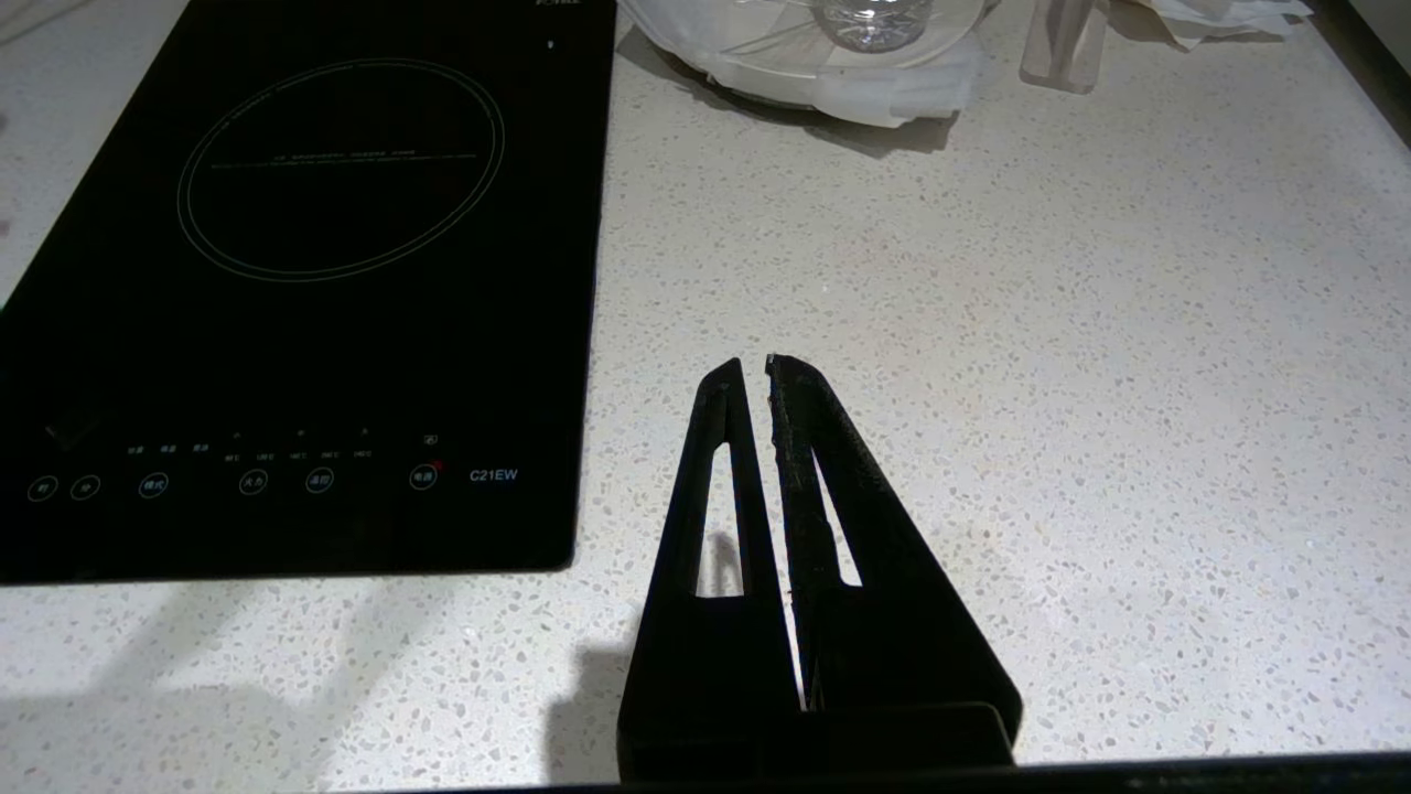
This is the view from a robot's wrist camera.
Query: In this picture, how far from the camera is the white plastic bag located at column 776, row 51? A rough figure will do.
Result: 40 centimetres
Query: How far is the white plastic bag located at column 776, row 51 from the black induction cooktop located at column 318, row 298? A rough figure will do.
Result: 28 centimetres
